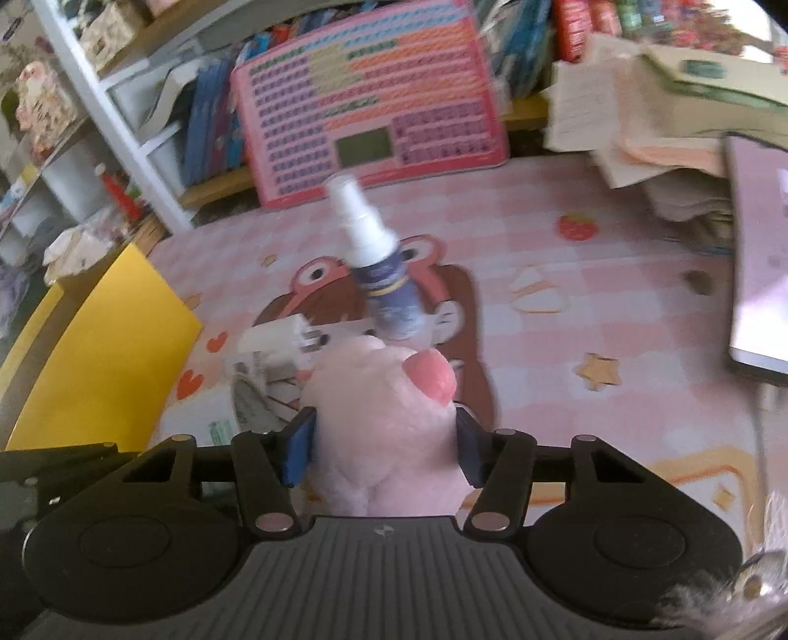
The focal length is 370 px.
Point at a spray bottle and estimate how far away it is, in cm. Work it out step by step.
Pixel: (373, 258)
Edges: (348, 265), (399, 246)
Span in the image = sqrt((399 - 348)**2 + (265 - 246)**2) = 54 px
Physical span ~ 3.1 cm
Depth = focal length * physical span / span in the image = 370 * 3.1 / 54 = 21.2 cm
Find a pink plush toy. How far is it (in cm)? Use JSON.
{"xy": [384, 441], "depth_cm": 11.0}
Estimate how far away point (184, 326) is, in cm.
32.5
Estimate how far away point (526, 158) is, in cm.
35.6
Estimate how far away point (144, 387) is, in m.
0.272
